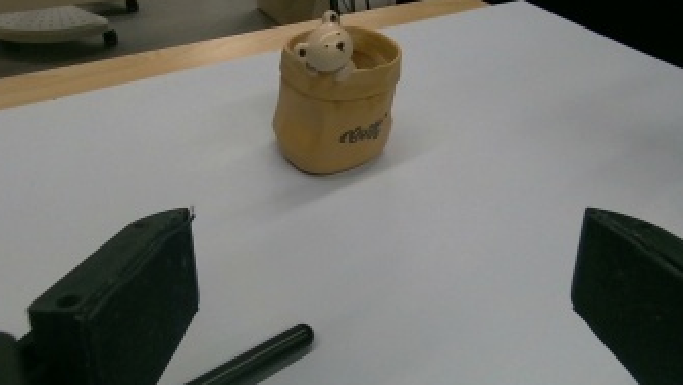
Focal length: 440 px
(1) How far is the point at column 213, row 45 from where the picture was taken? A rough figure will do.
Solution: 493 mm
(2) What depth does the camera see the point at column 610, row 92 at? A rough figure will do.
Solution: 447 mm
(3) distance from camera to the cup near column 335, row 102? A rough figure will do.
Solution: 272 mm
